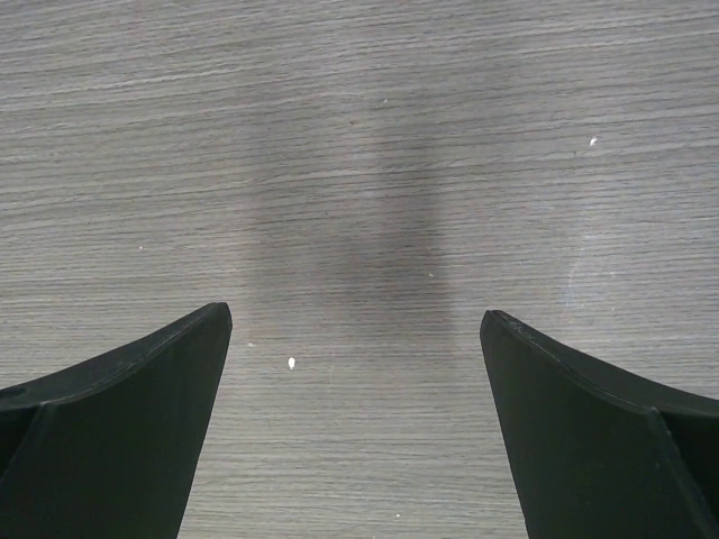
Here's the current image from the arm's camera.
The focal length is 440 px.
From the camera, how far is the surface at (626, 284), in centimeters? 19.6
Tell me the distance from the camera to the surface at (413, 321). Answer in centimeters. 21.0
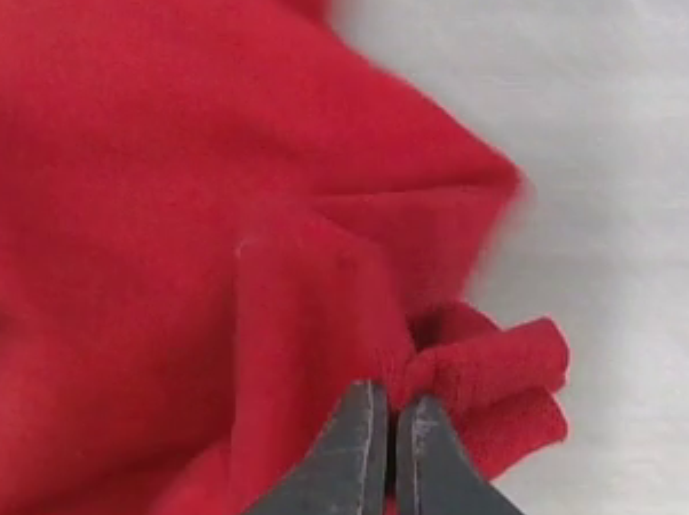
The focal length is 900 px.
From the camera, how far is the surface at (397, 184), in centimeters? 28.7
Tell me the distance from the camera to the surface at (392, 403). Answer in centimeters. 13.6
